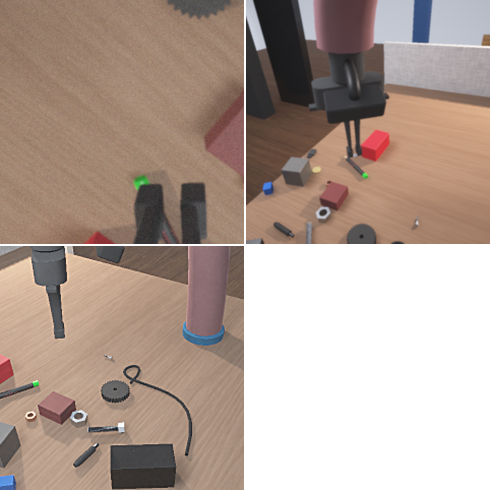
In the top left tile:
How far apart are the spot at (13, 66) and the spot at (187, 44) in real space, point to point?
11.9 centimeters
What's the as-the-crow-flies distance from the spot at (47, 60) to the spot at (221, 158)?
13.5 centimeters
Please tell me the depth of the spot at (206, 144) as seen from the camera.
25.6 centimeters
